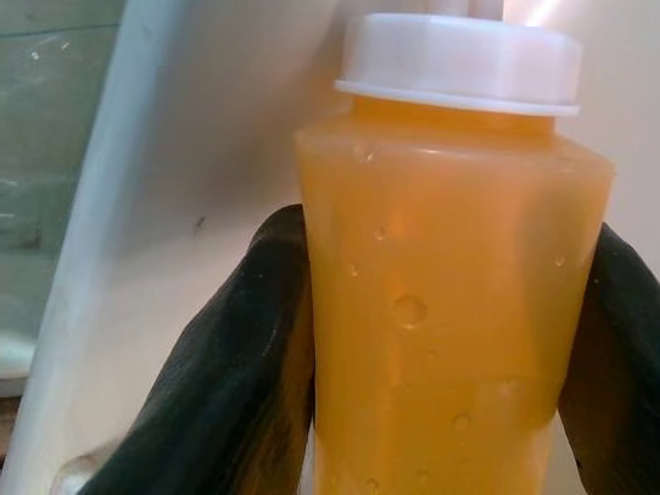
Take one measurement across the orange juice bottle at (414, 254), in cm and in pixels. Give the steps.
Real size: about 3.9 cm
Edges: (309, 254), (592, 254)
Size in the image = 592 - 309 = 283 px
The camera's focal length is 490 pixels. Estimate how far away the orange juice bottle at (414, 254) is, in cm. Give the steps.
Depth = focal length * real size / size in the image = 490 * 3.9 / 283 = 6.8 cm
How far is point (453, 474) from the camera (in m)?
0.07
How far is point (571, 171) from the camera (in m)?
0.06
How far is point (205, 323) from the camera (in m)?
0.06
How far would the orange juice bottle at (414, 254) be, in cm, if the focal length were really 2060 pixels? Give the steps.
Depth = focal length * real size / size in the image = 2060 * 3.9 / 283 = 28.4 cm
